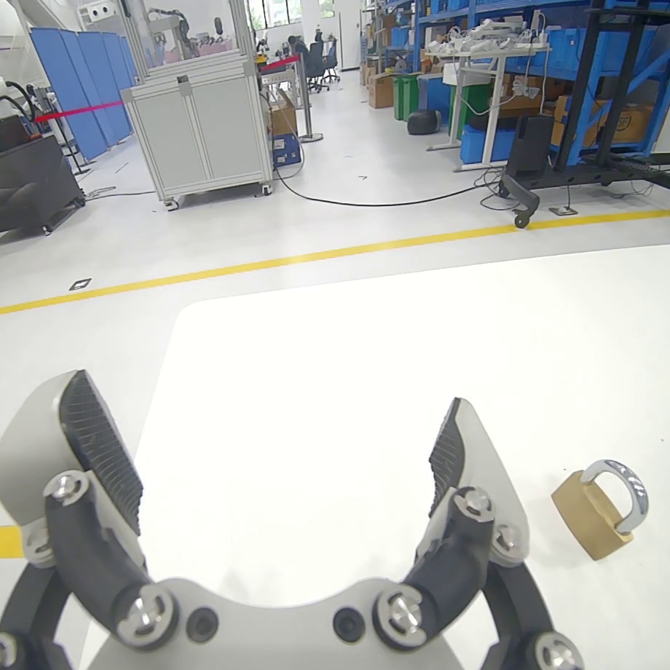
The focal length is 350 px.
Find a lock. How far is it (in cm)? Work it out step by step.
Pixel: (599, 513)
Edges: (582, 470), (629, 542)
Size in the image = √((629 - 582)² + (542 - 470)²) = 86 px
Actual size ≈ 4.4 cm
Depth = focal length · actual size / size in the image = 350 · 4.4 / 86 = 17.9 cm
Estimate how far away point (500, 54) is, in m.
2.04
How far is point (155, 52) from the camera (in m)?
2.52
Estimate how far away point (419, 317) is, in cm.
37.2
